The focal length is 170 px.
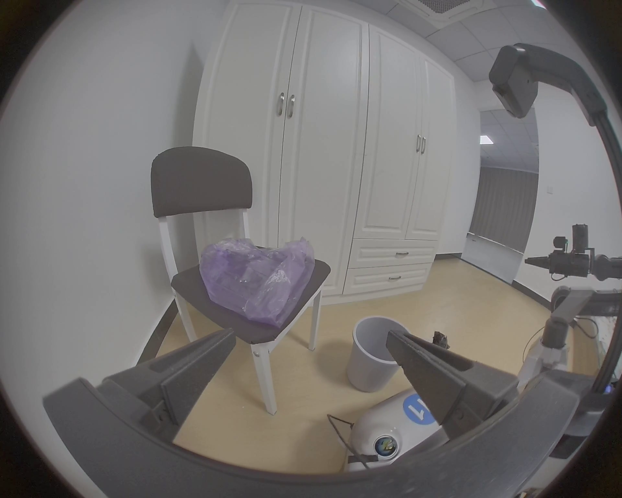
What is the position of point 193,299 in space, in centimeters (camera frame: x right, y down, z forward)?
(-27.0, 11.5, 33.2)

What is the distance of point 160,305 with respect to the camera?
0.633 m

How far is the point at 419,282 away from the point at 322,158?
118.6cm

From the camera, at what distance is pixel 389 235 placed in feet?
3.136

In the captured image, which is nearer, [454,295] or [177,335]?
[177,335]

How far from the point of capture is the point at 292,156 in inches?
26.70

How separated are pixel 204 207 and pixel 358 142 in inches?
28.75

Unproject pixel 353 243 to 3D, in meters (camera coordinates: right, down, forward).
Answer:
(0.239, -0.032, 0.912)

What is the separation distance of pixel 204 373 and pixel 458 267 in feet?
8.846

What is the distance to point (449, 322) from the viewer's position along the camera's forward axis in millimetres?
866

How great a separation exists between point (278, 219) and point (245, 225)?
15.8 cm

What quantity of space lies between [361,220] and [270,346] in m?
0.753

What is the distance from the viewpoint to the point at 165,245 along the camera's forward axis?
383 mm

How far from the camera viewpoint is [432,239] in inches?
42.31

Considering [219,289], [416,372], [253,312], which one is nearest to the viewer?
[416,372]

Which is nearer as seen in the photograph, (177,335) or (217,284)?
(217,284)

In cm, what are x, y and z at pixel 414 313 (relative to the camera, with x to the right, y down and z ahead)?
(69.9, 42.5, 98.0)

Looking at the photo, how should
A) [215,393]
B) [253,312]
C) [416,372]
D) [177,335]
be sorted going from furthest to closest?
[177,335]
[215,393]
[253,312]
[416,372]

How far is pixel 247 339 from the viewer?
0.872 feet

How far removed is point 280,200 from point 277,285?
0.508 m

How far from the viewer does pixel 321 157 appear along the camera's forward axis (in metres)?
0.708

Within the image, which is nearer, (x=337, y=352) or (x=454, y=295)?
(x=337, y=352)

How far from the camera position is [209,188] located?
47.0 cm
